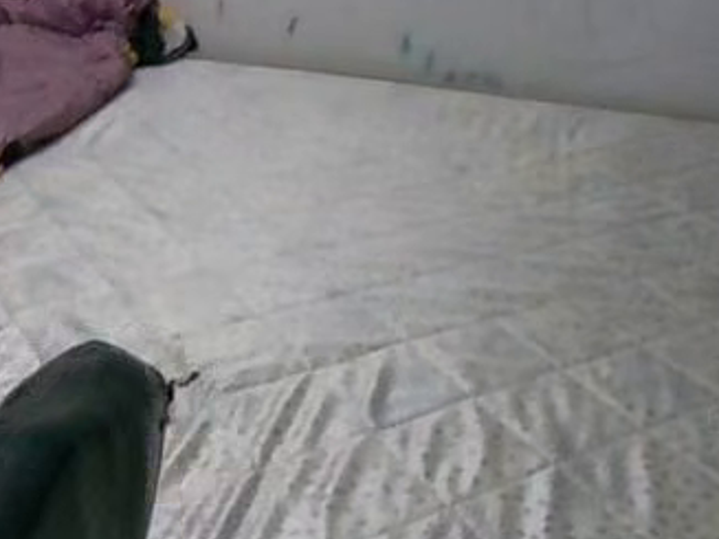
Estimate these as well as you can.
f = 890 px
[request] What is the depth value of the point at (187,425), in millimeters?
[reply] 653 millimeters or so.
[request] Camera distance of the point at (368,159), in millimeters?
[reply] Roughly 1105 millimeters from the viewpoint.
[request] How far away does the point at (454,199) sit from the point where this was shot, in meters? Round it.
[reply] 1.01 meters, roughly.
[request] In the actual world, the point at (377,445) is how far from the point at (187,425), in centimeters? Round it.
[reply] That's roughly 14 centimeters.
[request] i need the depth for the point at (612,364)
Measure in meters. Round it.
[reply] Approximately 0.74 meters.
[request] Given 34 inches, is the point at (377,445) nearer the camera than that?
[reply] yes
